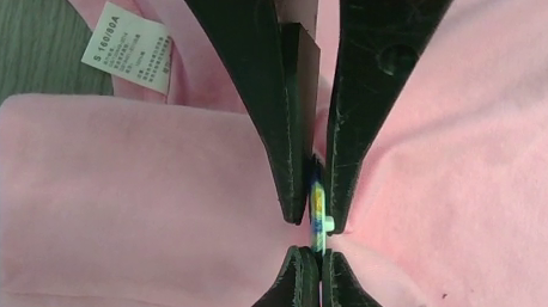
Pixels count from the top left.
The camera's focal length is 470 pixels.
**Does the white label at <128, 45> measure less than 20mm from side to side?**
no

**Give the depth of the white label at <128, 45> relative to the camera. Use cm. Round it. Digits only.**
22

